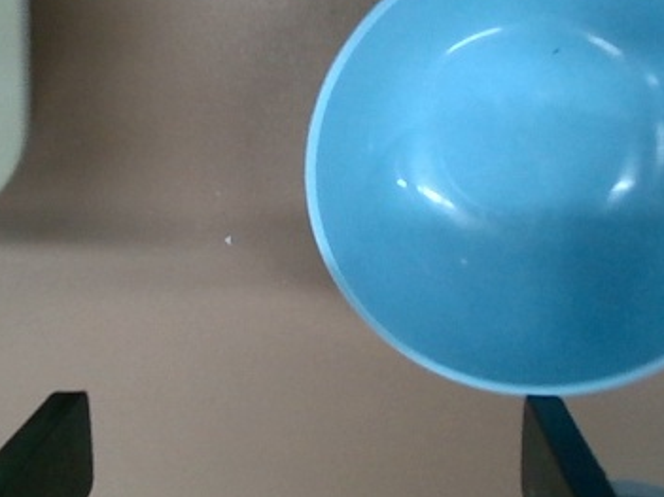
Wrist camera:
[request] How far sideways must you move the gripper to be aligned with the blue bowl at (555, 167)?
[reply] Right by 7.7 centimetres
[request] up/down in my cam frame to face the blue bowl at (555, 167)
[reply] Up
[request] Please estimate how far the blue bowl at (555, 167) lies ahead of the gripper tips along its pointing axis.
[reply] 8.2 centimetres
